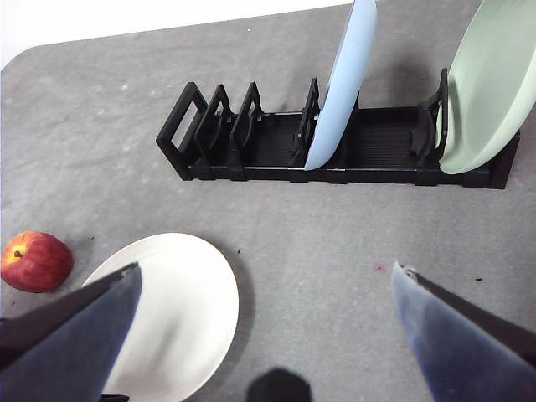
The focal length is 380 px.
| the apple L/R of the fingertips | left |
| the plate rack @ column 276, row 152 z-depth (meters) | 0.51 |
| the apple forward separation from the fingertips along the approach axis (meters) | 0.26 |
